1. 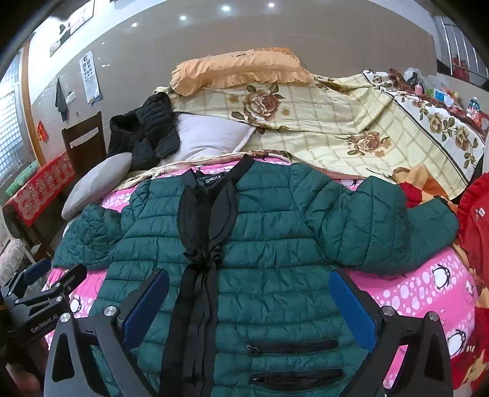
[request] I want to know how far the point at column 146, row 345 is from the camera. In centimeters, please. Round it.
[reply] The point at column 146, row 345 sits about 19 centimeters away.
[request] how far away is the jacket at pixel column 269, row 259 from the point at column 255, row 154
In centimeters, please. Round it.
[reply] Close to 34 centimeters.
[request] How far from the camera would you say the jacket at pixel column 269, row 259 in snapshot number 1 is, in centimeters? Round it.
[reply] About 30 centimeters.
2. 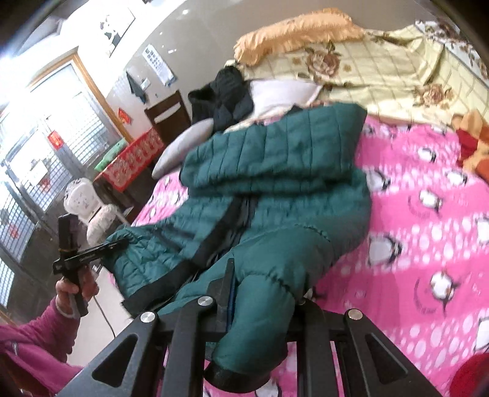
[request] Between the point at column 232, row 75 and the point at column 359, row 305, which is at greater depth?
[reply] The more distant is the point at column 232, row 75.
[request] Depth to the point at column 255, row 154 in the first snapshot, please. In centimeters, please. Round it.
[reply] The camera is 53 centimeters from the point at column 255, row 154 in the first snapshot.
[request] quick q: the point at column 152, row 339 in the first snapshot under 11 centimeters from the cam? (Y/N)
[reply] N
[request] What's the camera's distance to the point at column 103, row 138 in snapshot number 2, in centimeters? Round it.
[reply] Maybe 193 centimeters.
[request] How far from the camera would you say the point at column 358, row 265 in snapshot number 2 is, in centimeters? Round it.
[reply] Maybe 21 centimeters.
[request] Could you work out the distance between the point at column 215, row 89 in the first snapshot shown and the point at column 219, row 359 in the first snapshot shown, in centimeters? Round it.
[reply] Looks like 100 centimeters.
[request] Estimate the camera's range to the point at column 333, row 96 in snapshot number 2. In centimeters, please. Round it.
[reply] Depth: 70 centimeters.
